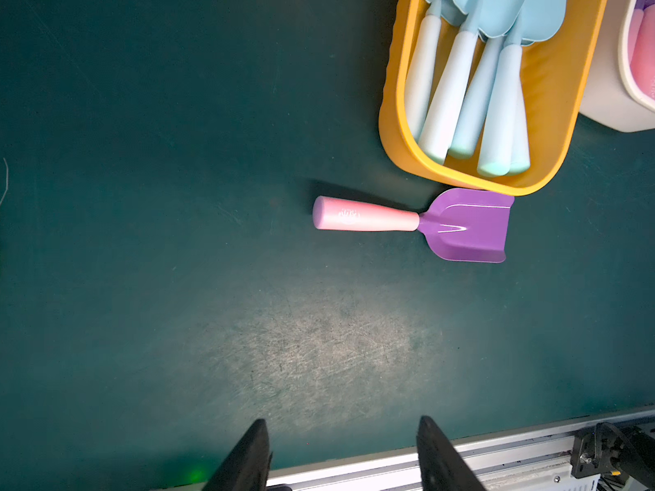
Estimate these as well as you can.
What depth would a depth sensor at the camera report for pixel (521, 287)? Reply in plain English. The camera is 317 millimeters from pixel (521, 287).
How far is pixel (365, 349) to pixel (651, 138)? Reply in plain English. Approximately 444 millimeters.
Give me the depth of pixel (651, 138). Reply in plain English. I'd say 331 millimeters.
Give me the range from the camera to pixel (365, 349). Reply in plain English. I'd estimate 284 millimeters.
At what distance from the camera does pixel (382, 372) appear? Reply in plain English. Close to 292 millimeters.
